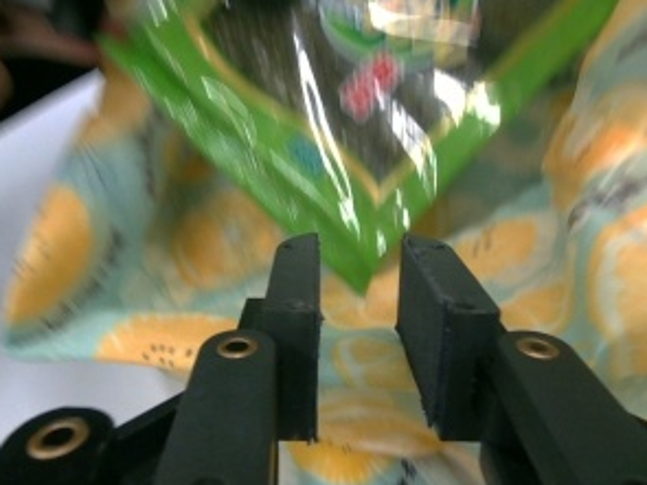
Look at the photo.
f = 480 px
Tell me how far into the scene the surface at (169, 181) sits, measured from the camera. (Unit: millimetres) 209
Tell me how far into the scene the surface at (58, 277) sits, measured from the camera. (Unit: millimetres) 149
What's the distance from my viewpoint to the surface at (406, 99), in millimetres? 159
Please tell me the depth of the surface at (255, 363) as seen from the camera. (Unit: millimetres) 66
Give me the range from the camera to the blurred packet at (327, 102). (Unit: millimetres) 158
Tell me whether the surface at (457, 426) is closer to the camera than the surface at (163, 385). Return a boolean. true
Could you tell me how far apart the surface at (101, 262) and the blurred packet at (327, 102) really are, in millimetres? 95
